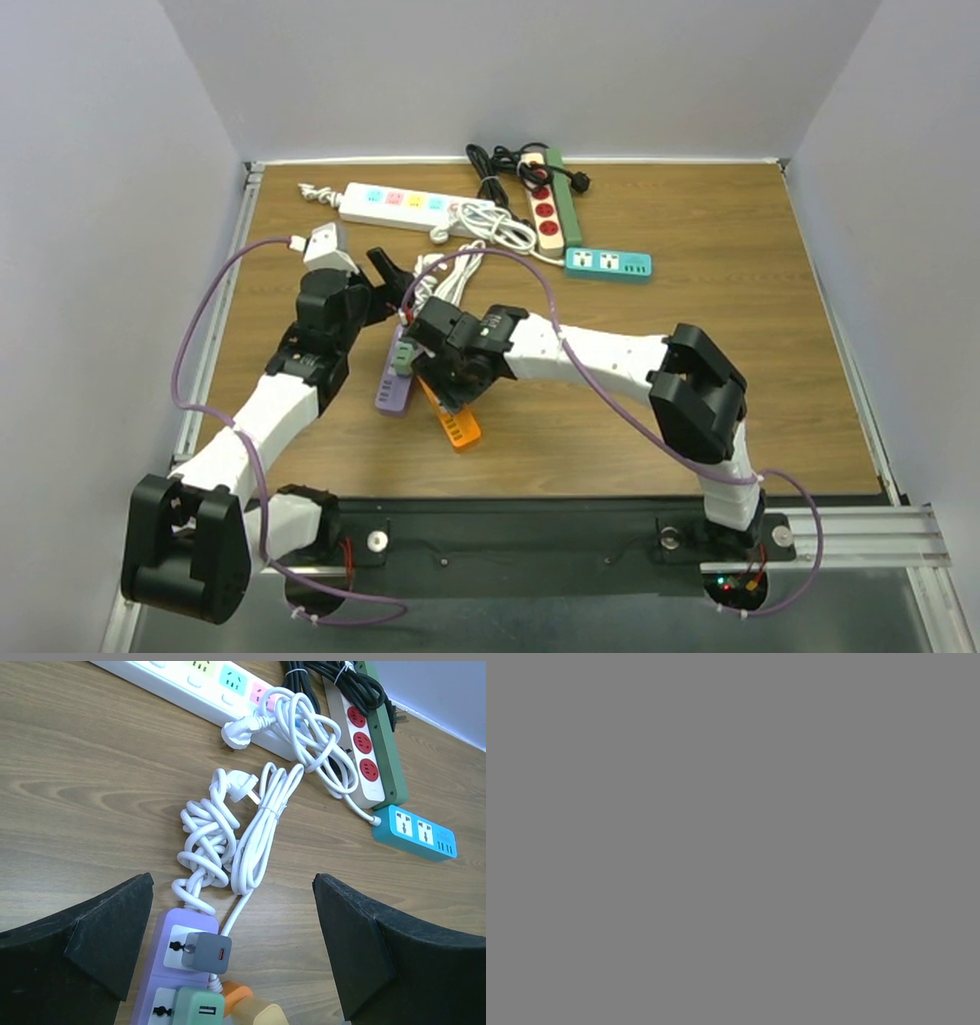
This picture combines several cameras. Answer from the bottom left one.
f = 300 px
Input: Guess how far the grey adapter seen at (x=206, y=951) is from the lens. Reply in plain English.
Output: The grey adapter seen at (x=206, y=951) lies at roughly 0.223 m from the camera.
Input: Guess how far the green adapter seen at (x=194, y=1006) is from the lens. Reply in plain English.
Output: The green adapter seen at (x=194, y=1006) lies at roughly 0.199 m from the camera.
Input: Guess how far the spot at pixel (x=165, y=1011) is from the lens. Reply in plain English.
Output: The spot at pixel (x=165, y=1011) lies at roughly 0.227 m from the camera.
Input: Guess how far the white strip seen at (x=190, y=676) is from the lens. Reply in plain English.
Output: The white strip seen at (x=190, y=676) lies at roughly 0.330 m from the camera.
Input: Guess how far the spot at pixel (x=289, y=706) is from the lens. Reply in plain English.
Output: The spot at pixel (x=289, y=706) lies at roughly 0.325 m from the camera.
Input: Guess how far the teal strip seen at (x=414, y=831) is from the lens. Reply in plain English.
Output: The teal strip seen at (x=414, y=831) lies at roughly 0.443 m from the camera.
